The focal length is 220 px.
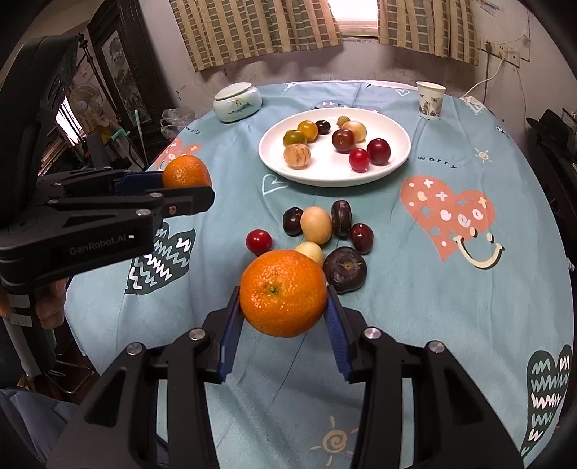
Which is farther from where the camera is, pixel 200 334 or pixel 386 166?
pixel 386 166

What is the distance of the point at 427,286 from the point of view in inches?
7.74

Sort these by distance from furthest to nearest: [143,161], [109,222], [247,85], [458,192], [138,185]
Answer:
1. [143,161]
2. [247,85]
3. [458,192]
4. [138,185]
5. [109,222]

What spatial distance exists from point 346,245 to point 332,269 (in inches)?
1.86

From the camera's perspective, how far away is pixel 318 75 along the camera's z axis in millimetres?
948

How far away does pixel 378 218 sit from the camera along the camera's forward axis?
0.258 m

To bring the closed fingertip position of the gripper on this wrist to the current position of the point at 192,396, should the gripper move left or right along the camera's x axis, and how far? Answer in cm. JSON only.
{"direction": "left", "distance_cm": 2.8}

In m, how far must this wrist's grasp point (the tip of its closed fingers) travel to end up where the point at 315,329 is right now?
0.095

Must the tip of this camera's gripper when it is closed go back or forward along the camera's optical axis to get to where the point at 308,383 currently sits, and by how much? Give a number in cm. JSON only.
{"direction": "forward", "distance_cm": 4.1}

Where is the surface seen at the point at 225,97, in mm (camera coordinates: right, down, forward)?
(-156, -358, 477)

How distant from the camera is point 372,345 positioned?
0.070 metres

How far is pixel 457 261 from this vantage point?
200 millimetres

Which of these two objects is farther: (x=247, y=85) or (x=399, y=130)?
(x=247, y=85)

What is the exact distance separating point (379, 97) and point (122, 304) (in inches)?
27.71

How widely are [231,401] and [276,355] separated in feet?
0.224

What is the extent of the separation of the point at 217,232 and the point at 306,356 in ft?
0.660

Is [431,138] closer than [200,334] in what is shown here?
No

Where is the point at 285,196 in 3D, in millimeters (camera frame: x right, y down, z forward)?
(0, -55, 311)

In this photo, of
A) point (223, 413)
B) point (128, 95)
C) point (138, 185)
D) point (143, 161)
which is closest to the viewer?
point (138, 185)

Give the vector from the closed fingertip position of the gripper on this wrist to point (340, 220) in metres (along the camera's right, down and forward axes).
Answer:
(0.057, -0.053, 0.102)

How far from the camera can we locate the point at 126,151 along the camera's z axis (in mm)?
1783

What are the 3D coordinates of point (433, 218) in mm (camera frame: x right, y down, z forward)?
(188, -22, 237)

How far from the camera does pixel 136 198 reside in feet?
0.293

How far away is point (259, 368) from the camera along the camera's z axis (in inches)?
7.34

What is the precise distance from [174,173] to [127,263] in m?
0.274

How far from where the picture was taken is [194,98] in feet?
4.211

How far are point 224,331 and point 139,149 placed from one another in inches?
80.32
